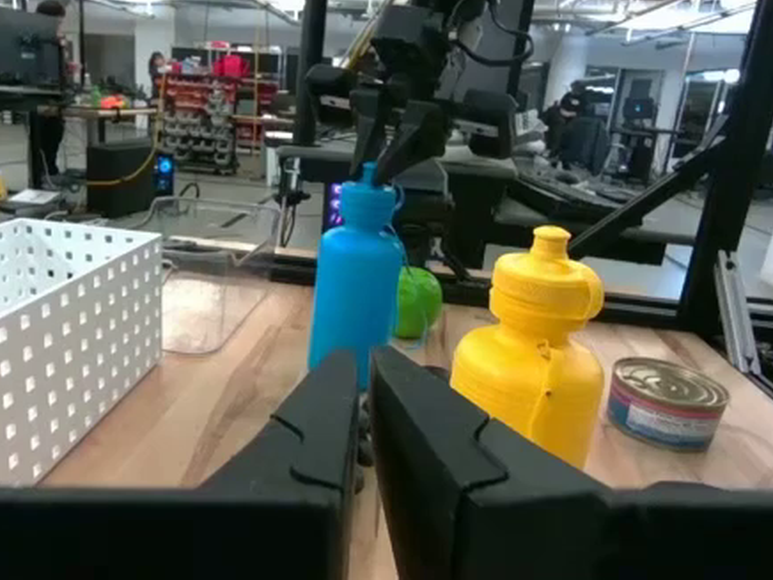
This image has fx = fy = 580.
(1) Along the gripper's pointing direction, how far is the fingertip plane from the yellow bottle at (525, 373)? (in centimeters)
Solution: In the gripper's forward direction, the gap from the tips to the yellow bottle at (525, 373) measures 13.4cm.
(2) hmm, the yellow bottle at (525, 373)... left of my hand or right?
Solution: Relative to the gripper, the yellow bottle at (525, 373) is on the right.
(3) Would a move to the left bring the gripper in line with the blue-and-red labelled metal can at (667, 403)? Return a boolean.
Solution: False
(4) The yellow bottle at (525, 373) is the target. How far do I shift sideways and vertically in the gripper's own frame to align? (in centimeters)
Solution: To center the yellow bottle at (525, 373) on the tool axis, the gripper moves 8.7cm to the right and 8.1cm down.
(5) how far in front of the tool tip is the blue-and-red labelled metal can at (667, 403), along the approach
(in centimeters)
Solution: For the fingertips to be even with the blue-and-red labelled metal can at (667, 403), the arm must advance 28.7cm.
